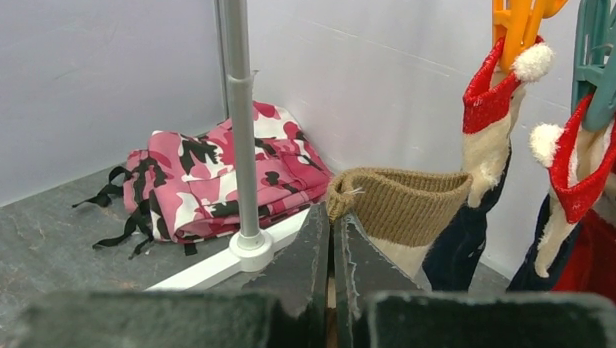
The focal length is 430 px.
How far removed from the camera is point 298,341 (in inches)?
1.81

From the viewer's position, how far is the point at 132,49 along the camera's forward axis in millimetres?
786

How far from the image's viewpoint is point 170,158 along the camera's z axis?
0.711 metres

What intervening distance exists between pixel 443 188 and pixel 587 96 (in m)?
0.080

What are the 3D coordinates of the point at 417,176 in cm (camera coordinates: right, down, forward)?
(3.7, 0.1, 14.4)

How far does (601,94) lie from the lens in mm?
162

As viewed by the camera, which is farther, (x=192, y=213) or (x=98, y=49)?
(x=98, y=49)

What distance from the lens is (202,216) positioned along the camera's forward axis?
60.0cm

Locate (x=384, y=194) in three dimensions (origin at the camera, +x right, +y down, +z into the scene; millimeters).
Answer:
(25, 7, 138)

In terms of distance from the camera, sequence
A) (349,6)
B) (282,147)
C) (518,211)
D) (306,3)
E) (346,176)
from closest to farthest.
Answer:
(346,176) < (518,211) < (349,6) < (306,3) < (282,147)

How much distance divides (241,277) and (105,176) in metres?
0.335

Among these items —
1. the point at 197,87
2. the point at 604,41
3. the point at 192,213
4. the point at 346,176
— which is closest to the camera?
the point at 346,176

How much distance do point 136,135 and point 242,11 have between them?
0.537 meters

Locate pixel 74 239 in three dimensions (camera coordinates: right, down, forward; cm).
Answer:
(-32.1, 9.0, 61.9)

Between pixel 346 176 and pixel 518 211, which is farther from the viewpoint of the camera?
pixel 518 211

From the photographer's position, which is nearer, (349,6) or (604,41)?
(604,41)

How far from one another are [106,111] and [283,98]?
0.321 metres

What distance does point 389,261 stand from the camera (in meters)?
0.092

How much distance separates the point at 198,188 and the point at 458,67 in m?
0.408

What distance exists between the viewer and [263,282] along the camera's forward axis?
0.268 ft

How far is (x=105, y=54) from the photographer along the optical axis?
29.89 inches

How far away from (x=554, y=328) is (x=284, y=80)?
81.5 centimetres

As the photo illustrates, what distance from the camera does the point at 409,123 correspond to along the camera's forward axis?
2.086ft
